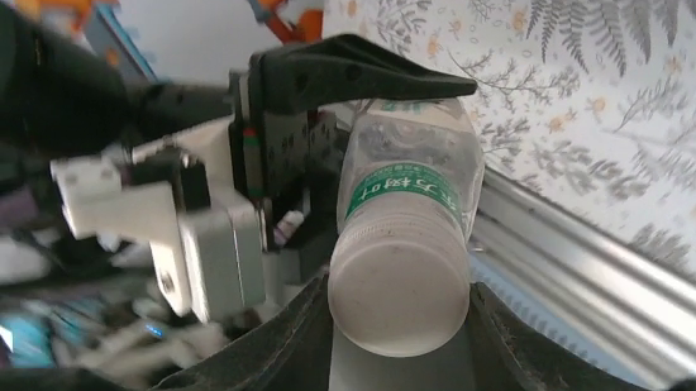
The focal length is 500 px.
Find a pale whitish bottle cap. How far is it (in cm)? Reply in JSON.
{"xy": [400, 261], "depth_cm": 13.4}
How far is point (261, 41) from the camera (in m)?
0.72
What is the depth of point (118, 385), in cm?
4.0
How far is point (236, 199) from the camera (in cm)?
17.0
